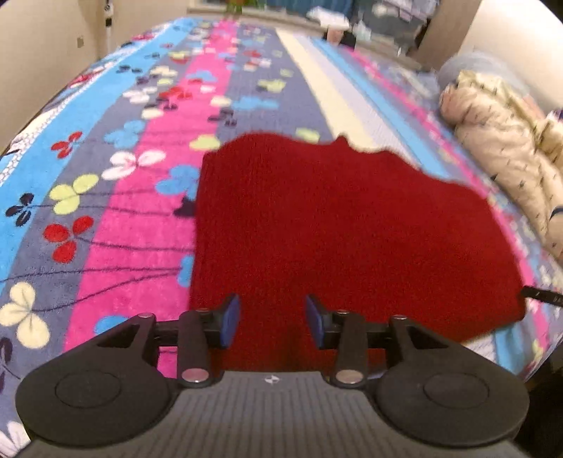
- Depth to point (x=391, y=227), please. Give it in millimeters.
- 268 millimeters
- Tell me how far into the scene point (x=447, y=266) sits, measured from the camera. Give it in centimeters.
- 25.2 centimeters
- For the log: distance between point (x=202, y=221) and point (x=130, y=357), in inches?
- 7.5 inches
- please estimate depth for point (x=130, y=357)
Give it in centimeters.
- 6.1 centimeters
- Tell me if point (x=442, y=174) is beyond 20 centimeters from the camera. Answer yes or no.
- Yes
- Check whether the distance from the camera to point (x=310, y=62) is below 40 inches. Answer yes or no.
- Yes
